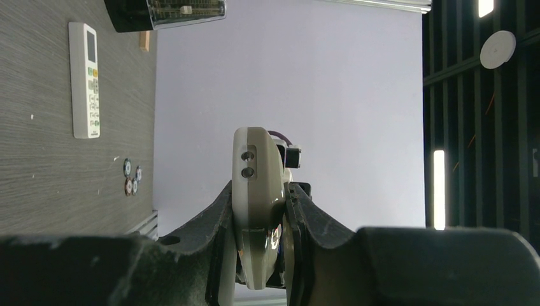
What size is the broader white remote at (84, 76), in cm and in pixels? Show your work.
True size ≈ 14.7 cm
Opposite edges: (82, 23), (87, 137)
Size in the image = √((87 − 82)² + (137 − 23)²) = 114 px
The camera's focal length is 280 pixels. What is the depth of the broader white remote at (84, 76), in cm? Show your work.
Distance = focal length × true size ÷ size in the image = 280 × 14.7 ÷ 114 = 36.1 cm
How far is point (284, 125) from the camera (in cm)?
89.9
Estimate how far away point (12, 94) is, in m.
0.257
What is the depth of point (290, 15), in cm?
91.3
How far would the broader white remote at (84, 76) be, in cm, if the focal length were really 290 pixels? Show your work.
Distance = focal length × true size ÷ size in the image = 290 × 14.7 ÷ 114 = 37.4 cm
